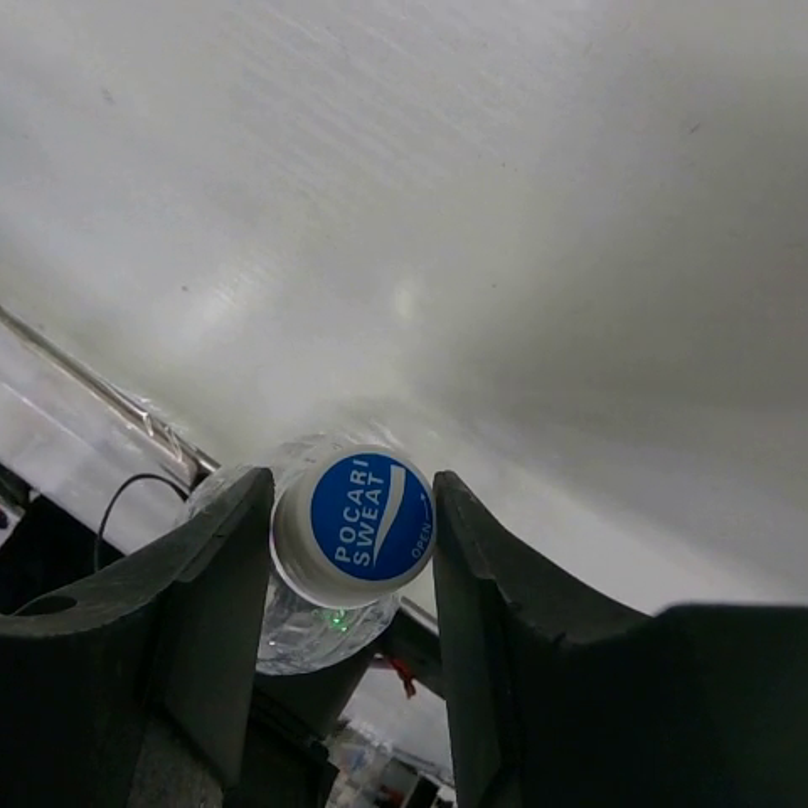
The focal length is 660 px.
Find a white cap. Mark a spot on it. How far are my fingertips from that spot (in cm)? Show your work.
Where the fingertips would meet: pixel (352, 484), depth: about 14.9 cm
White cap: pixel (354, 522), depth: about 11.9 cm
Ahead = object depth - fingertip depth = 11.9 - 14.9 = -3.0 cm
Right of the fingertips: about 0.1 cm
Down from the fingertips: about 0.3 cm
Straight-line distance = sqrt(ahead^2 + right^2 + down^2) = sqrt((-3.0)^2 + 0.1^2 + 0.3^2) = 3.0 cm
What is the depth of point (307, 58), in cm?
11.1
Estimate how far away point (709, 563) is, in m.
0.16
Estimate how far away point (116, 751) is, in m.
0.06
